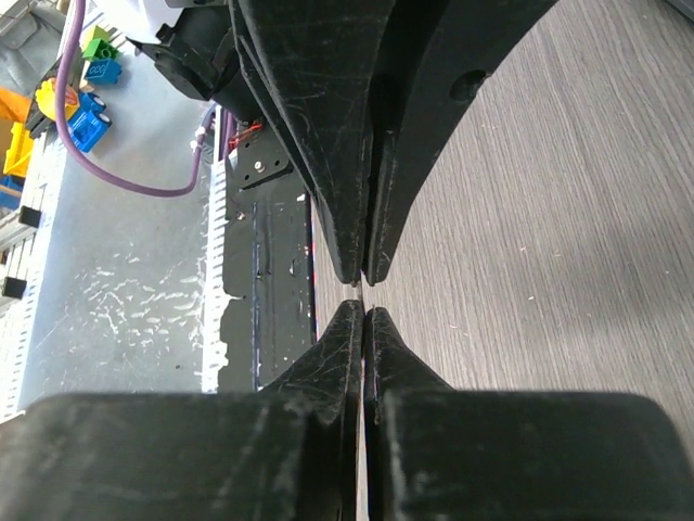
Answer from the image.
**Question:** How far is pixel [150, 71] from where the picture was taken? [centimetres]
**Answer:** 69.6 cm

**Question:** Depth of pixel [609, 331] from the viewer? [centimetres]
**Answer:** 26.8 cm

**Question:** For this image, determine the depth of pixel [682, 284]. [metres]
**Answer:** 0.254 m

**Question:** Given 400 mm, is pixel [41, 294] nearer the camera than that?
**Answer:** no

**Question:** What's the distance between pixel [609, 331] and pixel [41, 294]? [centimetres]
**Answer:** 70.1 cm

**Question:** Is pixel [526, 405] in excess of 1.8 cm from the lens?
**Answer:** yes

